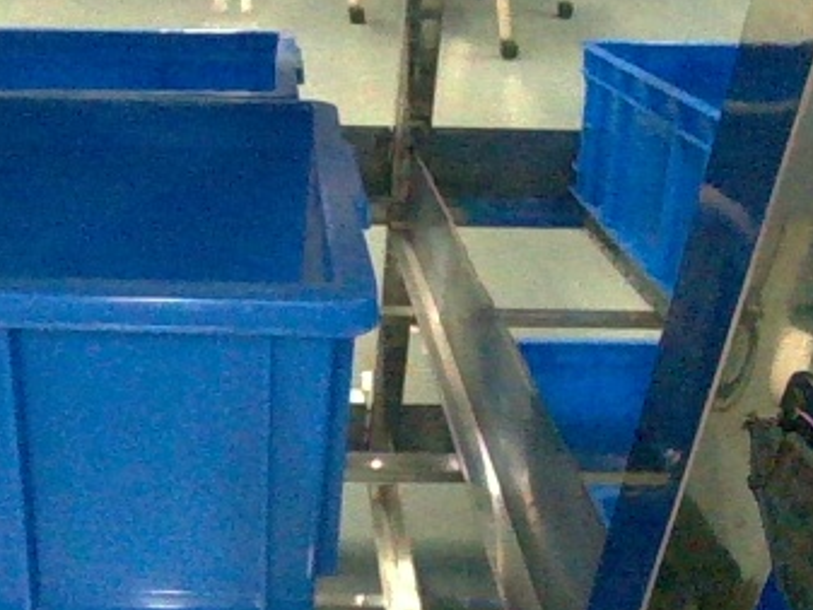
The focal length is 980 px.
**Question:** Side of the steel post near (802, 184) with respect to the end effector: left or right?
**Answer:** right

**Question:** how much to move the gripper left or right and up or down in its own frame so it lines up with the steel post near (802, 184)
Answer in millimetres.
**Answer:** right: 122mm and down: 49mm

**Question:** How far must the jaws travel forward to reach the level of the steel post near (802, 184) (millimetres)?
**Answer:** approximately 136mm

